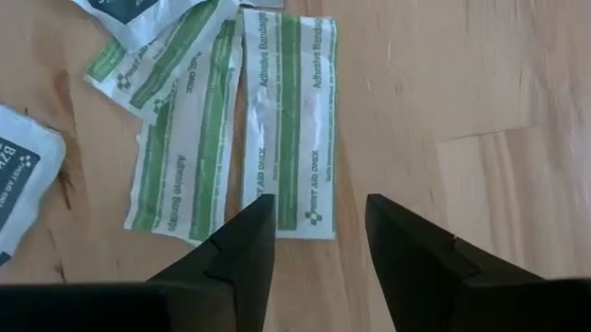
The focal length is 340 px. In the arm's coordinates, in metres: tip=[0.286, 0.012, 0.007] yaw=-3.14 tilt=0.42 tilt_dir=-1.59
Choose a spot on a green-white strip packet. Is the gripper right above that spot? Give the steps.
Green-white strip packet: pixel (290, 154)
Spot straight below the gripper: (321, 201)
Gap right in the picture ≈ -0.012 m
Gap up in the picture ≈ 0.017 m
Picture right, in the arm's axes = (cos(yaw), sin(yaw)) = (cos(-3.14), sin(-3.14)) = (-1.000, -0.002)
Picture up, in the arm's axes = (-sin(yaw), cos(yaw)) = (0.002, -1.000)
Move = gap right × picture right + gap up × picture up = -0.012 × (-1.000, -0.002) + 0.017 × (0.002, -1.000) = (0.012, -0.017) m
Goal = tip + move = (0.286, 0.012) + (0.012, -0.017) = (0.298, -0.005) m
Length of the move = √(0.012² + (-0.017)²) = 0.021 m
Lined up (within 0.02 m)? 0.021 ≥ 0.02, so no
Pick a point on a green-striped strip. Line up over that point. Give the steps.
Green-striped strip: pixel (290, 128)
Spot straight below the gripper: (321, 201)
Gap right in the picture ≈ -0.012 m
Gap up in the picture ≈ 0.027 m
Picture right, in the arm's axes = (cos(yaw), sin(yaw)) = (cos(-3.14), sin(-3.14)) = (-1.000, -0.002)
Picture up, in the arm's axes = (-sin(yaw), cos(yaw)) = (0.002, -1.000)
Move = gap right × picture right + gap up × picture up = -0.012 × (-1.000, -0.002) + 0.027 × (0.002, -1.000) = (0.012, -0.027) m
Goal = tip + move = (0.286, 0.012) + (0.012, -0.027) = (0.298, -0.015) m
Length of the move = √(0.012² + (-0.027)²) = 0.030 m
Lined up to begin with (within 0.02 m)? 0.030 ≥ 0.02, so no
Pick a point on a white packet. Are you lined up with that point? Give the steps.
White packet: pixel (5, 151)
Spot straight below the gripper: (321, 201)
Gap right in the picture ≈ -0.113 m
Gap up in the picture ≈ 0.017 m
Picture right, in the arm's axes = (cos(yaw), sin(yaw)) = (cos(-3.14), sin(-3.14)) = (-1.000, -0.002)
Picture up, in the arm's axes = (-sin(yaw), cos(yaw)) = (0.002, -1.000)
Move = gap right × picture right + gap up × picture up = -0.113 × (-1.000, -0.002) + 0.017 × (0.002, -1.000) = (0.113, -0.017) m
Goal = tip + move = (0.286, 0.012) + (0.113, -0.017) = (0.399, -0.005) m
Length of the move = √(0.113² + (-0.017)²) = 0.114 m
Lined up (within 0.02 m)? 0.114 ≥ 0.02, so no
